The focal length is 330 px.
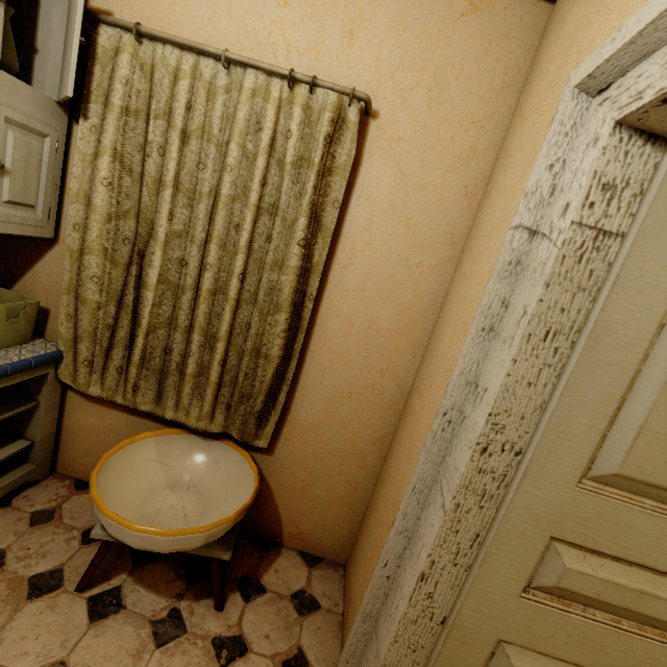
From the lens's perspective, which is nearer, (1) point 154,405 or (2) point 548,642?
(2) point 548,642

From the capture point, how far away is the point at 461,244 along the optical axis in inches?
62.5

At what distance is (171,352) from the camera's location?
173 cm

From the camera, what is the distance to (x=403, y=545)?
1.13 m

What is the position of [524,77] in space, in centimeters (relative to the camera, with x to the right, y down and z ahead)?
(83, -111, 144)

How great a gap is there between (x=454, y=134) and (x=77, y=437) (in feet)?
8.42

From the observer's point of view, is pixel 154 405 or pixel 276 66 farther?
pixel 154 405

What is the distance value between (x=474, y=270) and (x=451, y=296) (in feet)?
0.70

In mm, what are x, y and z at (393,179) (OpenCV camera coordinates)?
(280, -718, 1558)

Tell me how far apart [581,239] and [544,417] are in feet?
1.45

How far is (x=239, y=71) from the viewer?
1.44 metres

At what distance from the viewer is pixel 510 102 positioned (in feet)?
4.80

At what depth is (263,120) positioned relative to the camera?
146 centimetres

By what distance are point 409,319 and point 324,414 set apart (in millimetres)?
675

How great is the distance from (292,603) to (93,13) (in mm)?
2819

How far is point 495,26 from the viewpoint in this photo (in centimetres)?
142

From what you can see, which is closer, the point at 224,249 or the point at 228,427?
the point at 224,249

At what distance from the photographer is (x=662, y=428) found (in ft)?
2.68

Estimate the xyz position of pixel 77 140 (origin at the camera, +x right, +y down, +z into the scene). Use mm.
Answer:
(-1168, -883, 1522)

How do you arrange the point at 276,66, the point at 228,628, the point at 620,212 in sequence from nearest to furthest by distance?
the point at 620,212
the point at 276,66
the point at 228,628

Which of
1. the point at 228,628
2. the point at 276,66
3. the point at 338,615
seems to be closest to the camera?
the point at 276,66

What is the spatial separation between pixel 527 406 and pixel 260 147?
1440 millimetres

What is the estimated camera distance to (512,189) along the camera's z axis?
3.99 ft
